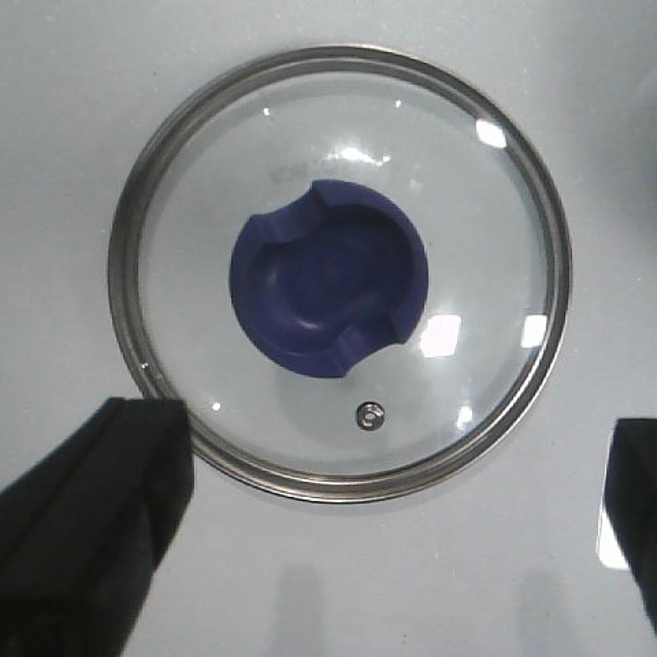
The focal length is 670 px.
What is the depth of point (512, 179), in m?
0.260
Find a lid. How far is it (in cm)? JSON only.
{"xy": [340, 267], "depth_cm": 21.1}
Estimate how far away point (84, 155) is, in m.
0.263
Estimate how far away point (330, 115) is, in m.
0.261
